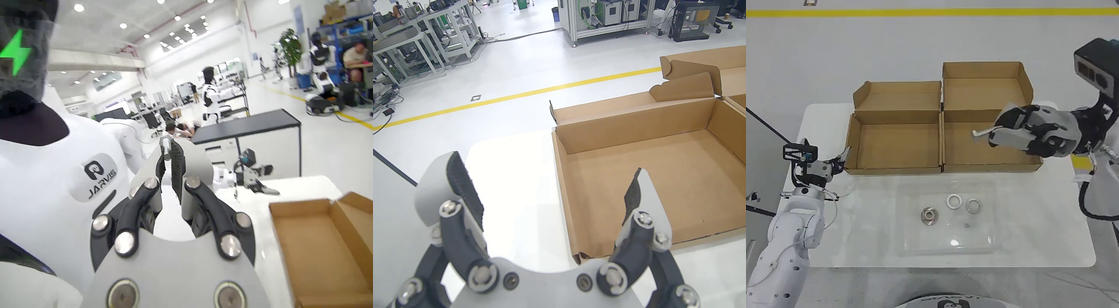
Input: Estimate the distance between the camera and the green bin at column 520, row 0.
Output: approximately 4.65 metres
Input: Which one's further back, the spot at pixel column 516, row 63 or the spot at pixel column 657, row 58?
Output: the spot at pixel column 516, row 63
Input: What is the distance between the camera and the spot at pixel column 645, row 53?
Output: approximately 2.14 metres
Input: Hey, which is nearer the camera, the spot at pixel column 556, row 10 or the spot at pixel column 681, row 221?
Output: the spot at pixel column 681, row 221
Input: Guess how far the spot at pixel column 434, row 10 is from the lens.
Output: approximately 2.28 metres
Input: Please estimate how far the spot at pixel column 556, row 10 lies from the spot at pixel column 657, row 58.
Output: approximately 2.45 metres
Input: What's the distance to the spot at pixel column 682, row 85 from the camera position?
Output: approximately 0.41 metres
